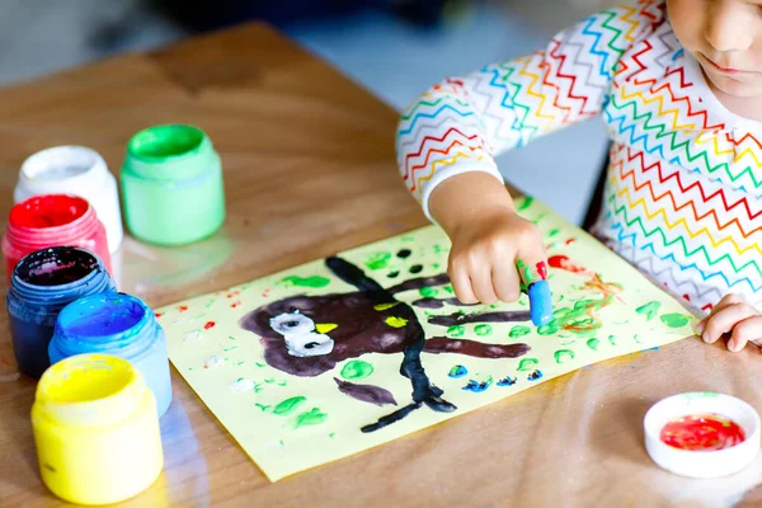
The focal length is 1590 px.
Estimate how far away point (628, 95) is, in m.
1.051
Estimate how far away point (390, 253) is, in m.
1.023
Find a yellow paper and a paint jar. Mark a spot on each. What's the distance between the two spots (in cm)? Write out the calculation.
Yellow paper: pixel (375, 333), depth ≈ 93.9 cm
Paint jar: pixel (95, 431), depth ≈ 79.1 cm
Offset across the image ≈ 14.4 cm
Depth offset = 93.9 - 79.1 = 14.8 cm
Distance = √(offset across the image² + depth offset²) = √(14.4² + 14.8²) = 20.6 cm
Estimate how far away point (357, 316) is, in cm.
95.5
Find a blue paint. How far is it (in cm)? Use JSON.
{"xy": [116, 337], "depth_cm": 84.0}
